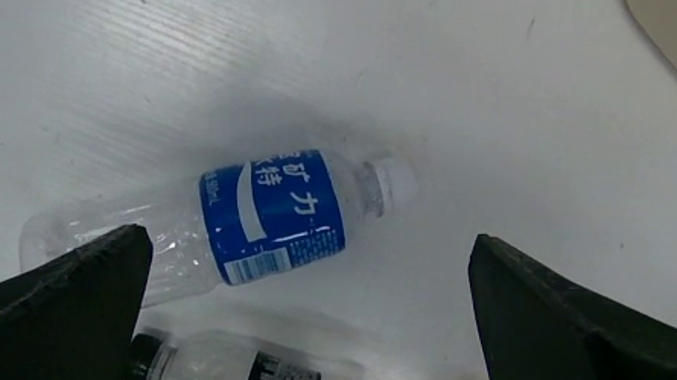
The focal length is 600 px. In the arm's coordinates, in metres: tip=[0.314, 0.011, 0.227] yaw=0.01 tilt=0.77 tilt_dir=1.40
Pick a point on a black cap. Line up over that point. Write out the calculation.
Black cap: at (140, 362)
Where the gripper would land: (266, 167)
Error right in the picture ≈ -0.072 m
Error up in the picture ≈ -0.116 m
Picture right, in the arm's axes = (cos(yaw), sin(yaw)) = (cos(0.01), sin(0.01)) = (1.000, 0.010)
Picture up, in the arm's axes = (-sin(yaw), cos(yaw)) = (-0.010, 1.000)
Move = error right × picture right + error up × picture up = -0.072 × (1.000, 0.010) + (-0.116) × (-0.010, 1.000) = (-0.071, -0.117) m
New position = tip + move = (0.314, 0.011) + (-0.071, -0.117) = (0.243, -0.106) m
Distance to move = √((-0.071)² + (-0.117)²) = 0.137 m
Lined up before the move (within 0.02 m)? 0.137 ≥ 0.02, so no
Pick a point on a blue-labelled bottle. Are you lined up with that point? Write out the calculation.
Blue-labelled bottle: at (251, 221)
Where the gripper would land: (266, 167)
Error right in the picture ≈ -0.008 m
Error up in the picture ≈ -0.026 m
Picture right, in the arm's axes = (cos(yaw), sin(yaw)) = (cos(0.01), sin(0.01)) = (1.000, 0.010)
Picture up, in the arm's axes = (-sin(yaw), cos(yaw)) = (-0.010, 1.000)
Move = error right × picture right + error up × picture up = -0.008 × (1.000, 0.010) + (-0.026) × (-0.010, 1.000) = (-0.008, -0.026) m
New position = tip + move = (0.314, 0.011) + (-0.008, -0.026) = (0.306, -0.015) m
Distance to move = √((-0.008)² + (-0.026)²) = 0.027 m
Lined up (within 0.02 m)? 0.027 ≥ 0.02, so no
